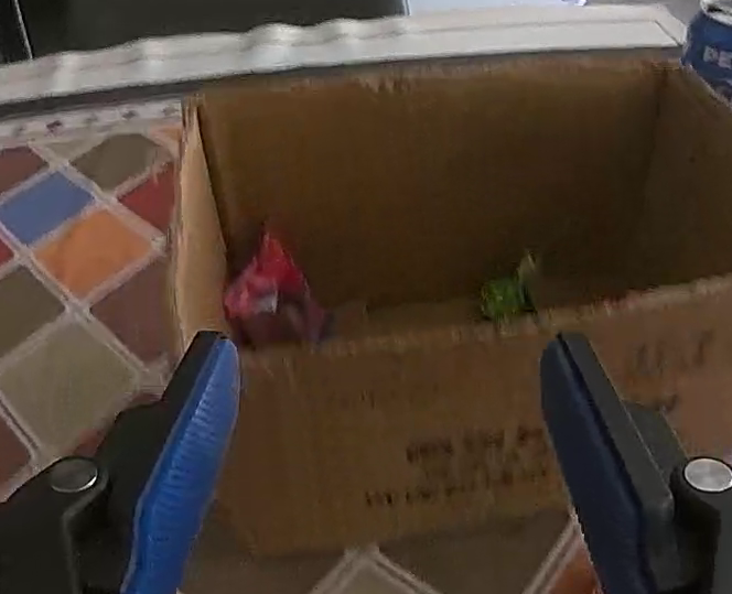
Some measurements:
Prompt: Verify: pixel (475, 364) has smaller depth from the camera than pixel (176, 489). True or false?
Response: false

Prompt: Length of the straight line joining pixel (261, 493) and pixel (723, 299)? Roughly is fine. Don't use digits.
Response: seven inches

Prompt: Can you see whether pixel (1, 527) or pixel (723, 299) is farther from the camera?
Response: pixel (723, 299)

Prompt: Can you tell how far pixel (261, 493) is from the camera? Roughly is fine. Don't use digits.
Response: nine inches

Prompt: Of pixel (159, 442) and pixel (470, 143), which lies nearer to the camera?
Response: pixel (159, 442)

